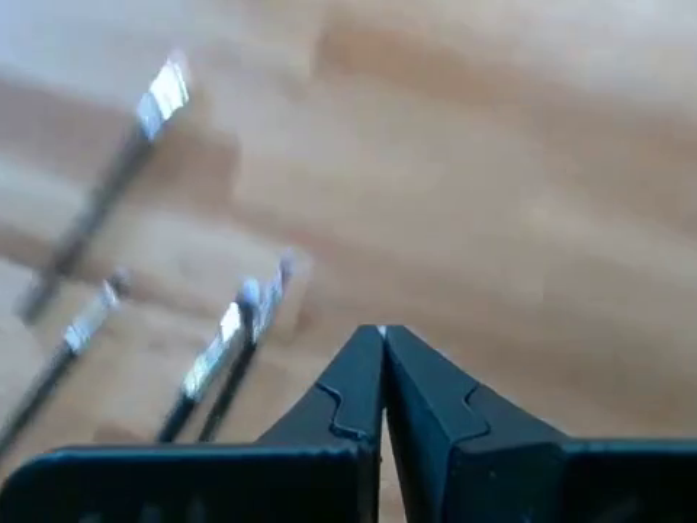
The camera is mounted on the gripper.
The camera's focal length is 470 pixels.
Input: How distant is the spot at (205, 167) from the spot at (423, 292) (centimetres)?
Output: 12.0 cm.
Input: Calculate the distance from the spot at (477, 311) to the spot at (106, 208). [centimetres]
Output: 18.3 cm.
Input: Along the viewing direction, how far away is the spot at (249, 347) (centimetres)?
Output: 21.8 cm.
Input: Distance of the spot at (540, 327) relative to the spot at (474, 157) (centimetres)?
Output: 8.6 cm.
